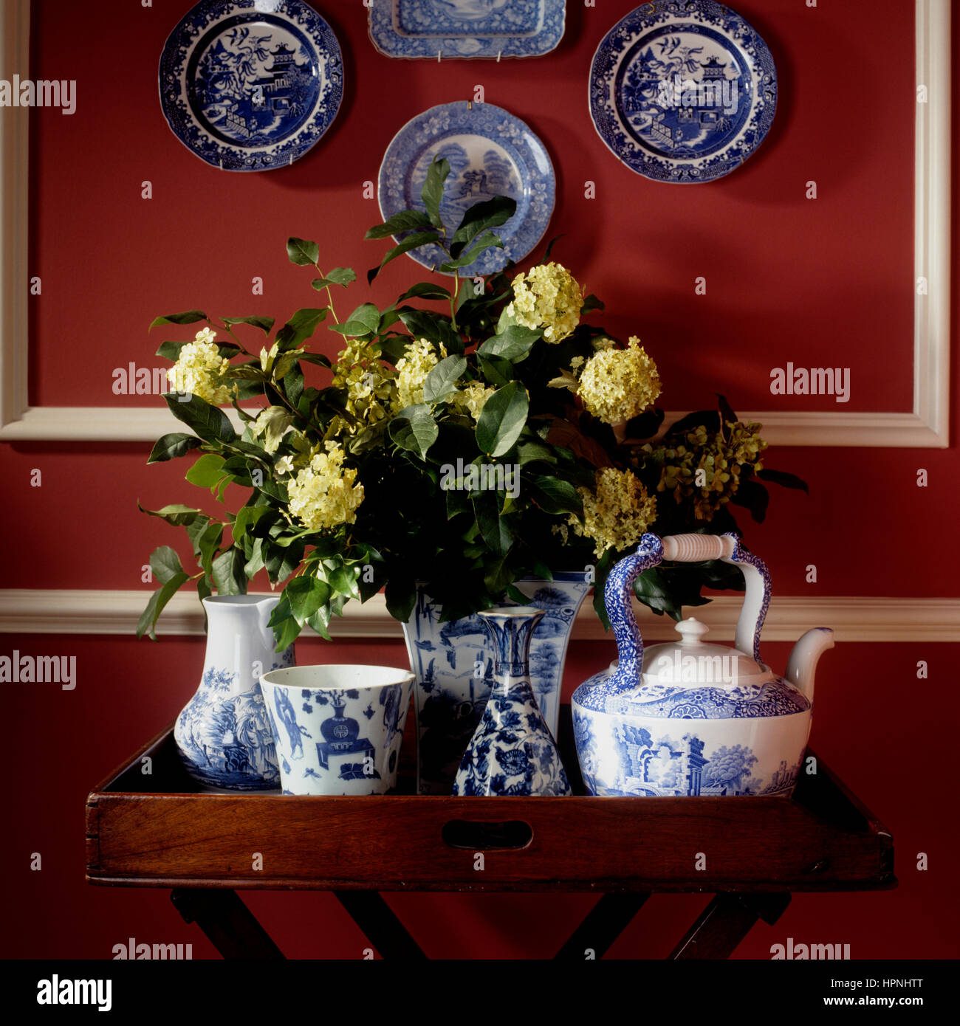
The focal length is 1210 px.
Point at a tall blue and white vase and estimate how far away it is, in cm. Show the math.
Location: (471, 671)
Endpoints: (418, 792), (580, 570)
Span in the image = sqrt((580 - 418)^2 + (792 - 570)^2) = 275 px
Physical span ≈ 29.8 cm
Depth = focal length * physical span / span in the image = 1210 * 29.8 / 275 = 131.1 cm
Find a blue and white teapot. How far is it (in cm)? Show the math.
Location: (695, 692)
Endpoints: (667, 793), (736, 536)
Span in the image = sqrt((736 - 667)^2 + (793 - 536)^2) = 266 px
Physical span ≈ 26.1 cm
Depth = focal length * physical span / span in the image = 1210 * 26.1 / 266 = 118.7 cm
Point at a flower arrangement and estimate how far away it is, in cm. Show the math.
Location: (441, 442)
Endpoints: (153, 447), (764, 442)
Span in the image = sqrt((764 - 153)^2 + (447 - 442)^2) = 611 px
Physical span ≈ 62.7 cm
Depth = focal length * physical span / span in the image = 1210 * 62.7 / 611 = 124.2 cm
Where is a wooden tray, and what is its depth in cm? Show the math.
Location: (462, 831)
Endpoints: (86, 831), (887, 844)
Span in the image = sqrt((887 - 86)^2 + (844 - 831)^2) = 801 px
Physical span ≈ 76.7 cm
Depth = focal length * physical span / span in the image = 1210 * 76.7 / 801 = 115.9 cm
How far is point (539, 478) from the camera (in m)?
1.200
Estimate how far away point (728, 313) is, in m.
1.615
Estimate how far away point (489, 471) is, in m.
1.171
